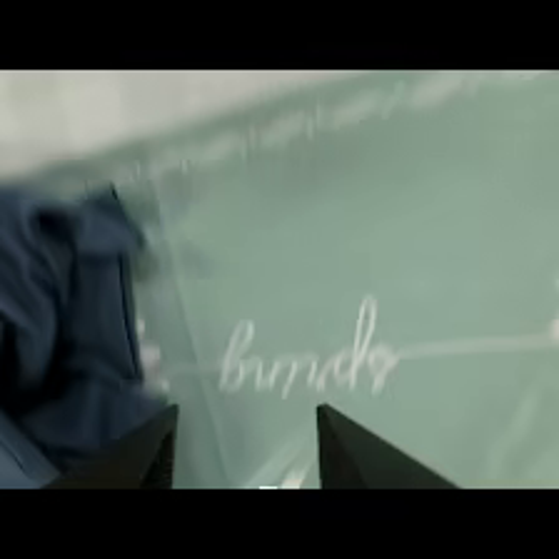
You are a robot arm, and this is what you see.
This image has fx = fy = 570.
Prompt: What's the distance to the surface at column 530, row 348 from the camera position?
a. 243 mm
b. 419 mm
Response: a. 243 mm

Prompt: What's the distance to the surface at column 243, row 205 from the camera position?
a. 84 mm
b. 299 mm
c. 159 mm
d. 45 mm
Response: b. 299 mm

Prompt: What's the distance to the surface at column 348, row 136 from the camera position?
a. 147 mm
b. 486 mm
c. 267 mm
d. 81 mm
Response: c. 267 mm

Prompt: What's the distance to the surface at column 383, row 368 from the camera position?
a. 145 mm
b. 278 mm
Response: b. 278 mm

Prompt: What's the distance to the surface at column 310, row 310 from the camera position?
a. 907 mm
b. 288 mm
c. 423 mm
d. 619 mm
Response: b. 288 mm

